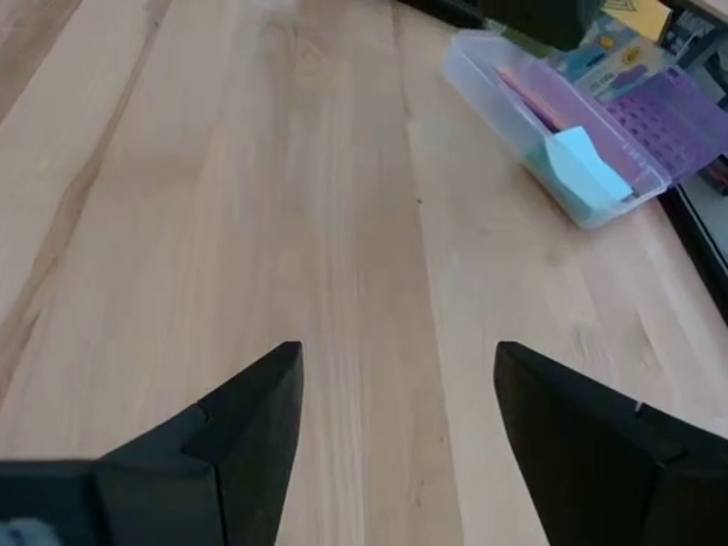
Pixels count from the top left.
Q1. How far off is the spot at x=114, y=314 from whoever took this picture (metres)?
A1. Roughly 0.202 metres.

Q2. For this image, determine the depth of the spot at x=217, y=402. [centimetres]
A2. The camera is 7.4 centimetres from the spot at x=217, y=402.

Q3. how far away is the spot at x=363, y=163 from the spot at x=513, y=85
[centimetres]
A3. 24.8 centimetres or so.

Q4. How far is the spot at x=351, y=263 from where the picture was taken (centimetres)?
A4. The depth is 27.7 centimetres.

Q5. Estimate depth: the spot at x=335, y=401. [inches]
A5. Its depth is about 8.8 inches.

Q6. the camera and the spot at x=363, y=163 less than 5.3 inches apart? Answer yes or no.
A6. no

